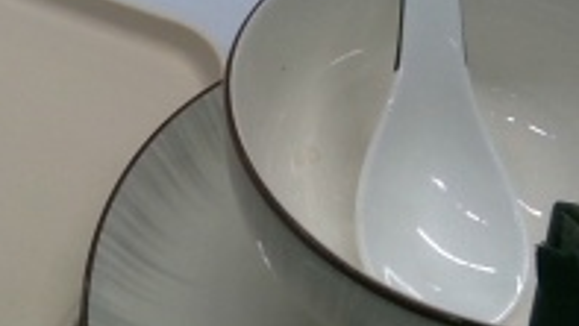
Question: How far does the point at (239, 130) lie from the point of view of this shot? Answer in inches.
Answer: It's 5.2in away.

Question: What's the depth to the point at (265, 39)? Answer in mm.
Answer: It's 158mm away.

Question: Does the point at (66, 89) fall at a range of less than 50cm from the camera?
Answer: yes

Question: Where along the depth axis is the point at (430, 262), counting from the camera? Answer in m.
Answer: It's 0.167m away.

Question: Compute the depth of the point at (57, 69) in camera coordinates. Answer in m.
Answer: Approximately 0.234m.

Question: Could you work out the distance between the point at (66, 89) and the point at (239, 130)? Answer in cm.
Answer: It comes to 12.2cm.

